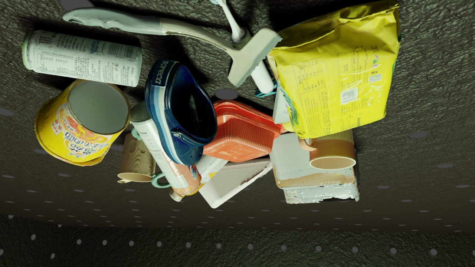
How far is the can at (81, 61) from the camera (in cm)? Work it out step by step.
Endpoints: (22, 48), (141, 66)
Real size ≈ 17.0 cm
Apparent size = √((141 - 22)² + (66 - 48)²) = 120 px
Focal length ≈ 340 px
Depth = focal length × real size / apparent size = 340 × 17.0 / 120 = 48.2 cm
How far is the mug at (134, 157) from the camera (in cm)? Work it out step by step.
Endpoints: (130, 132), (130, 181)
Real size ≈ 12.0 cm
Apparent size = 181 - 132 = 49 px
Depth = focal length × real size / apparent size = 340 × 12.0 / 49 = 83.3 cm
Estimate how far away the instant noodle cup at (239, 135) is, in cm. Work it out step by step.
Endpoints: (215, 112), (285, 131)
Real size ≈ 14.9 cm
Apparent size = √((285 - 215)² + (131 - 112)²) = 73 px
Depth = focal length × real size / apparent size = 340 × 14.9 / 73 = 69.4 cm
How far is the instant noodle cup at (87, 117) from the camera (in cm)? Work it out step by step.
Endpoints: (34, 122), (128, 122)
Real size ≈ 16.4 cm
Apparent size = 128 - 34 = 94 px
Depth = focal length × real size / apparent size = 340 × 16.4 / 94 = 59.3 cm
